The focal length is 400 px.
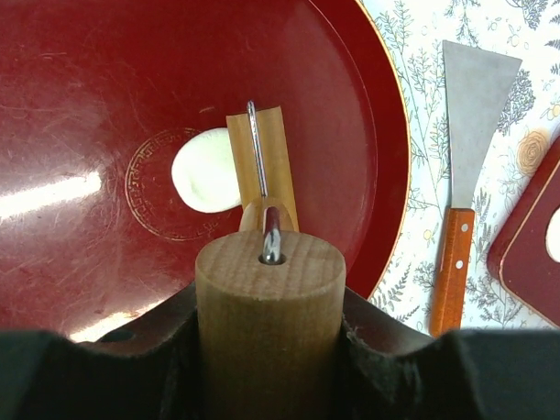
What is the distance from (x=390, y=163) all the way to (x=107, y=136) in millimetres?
188

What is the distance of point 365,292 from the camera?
290 millimetres

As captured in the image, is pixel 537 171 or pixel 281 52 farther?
pixel 537 171

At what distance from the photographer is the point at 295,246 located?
0.098m

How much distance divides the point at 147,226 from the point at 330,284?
186 millimetres

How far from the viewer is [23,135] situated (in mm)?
209

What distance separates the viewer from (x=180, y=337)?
0.248 ft

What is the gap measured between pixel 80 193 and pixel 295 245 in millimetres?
175

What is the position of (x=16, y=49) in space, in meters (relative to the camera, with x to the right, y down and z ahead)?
(-0.137, -0.084, 0.201)

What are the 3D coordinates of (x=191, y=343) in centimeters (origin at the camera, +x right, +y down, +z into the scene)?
(-1.6, 2.4, 7.0)

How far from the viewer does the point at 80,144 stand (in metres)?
0.221

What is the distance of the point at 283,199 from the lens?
0.207 m

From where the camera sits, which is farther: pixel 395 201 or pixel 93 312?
pixel 395 201

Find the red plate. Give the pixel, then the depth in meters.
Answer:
(14,99), 0.205 meters

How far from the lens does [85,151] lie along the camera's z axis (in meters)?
0.223

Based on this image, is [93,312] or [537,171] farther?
[537,171]

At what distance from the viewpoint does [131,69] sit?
22.3cm

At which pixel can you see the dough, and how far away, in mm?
(203, 171), 236 mm

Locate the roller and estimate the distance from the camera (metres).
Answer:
[265,158], 0.201 metres

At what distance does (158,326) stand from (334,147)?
0.726 feet
